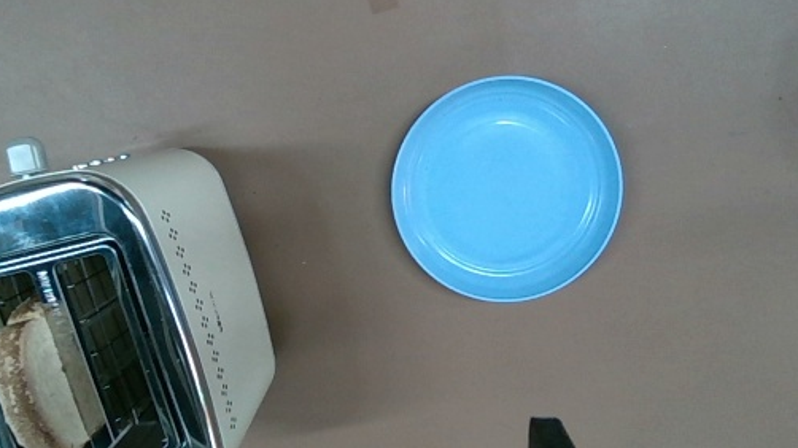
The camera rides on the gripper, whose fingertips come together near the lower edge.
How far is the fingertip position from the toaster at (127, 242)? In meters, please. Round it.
I estimate 0.28 meters.

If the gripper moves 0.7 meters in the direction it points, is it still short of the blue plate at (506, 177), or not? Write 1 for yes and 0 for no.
0

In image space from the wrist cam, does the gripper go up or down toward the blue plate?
The answer is up.

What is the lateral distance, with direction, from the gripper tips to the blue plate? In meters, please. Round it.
For the blue plate: 0.11 meters right.

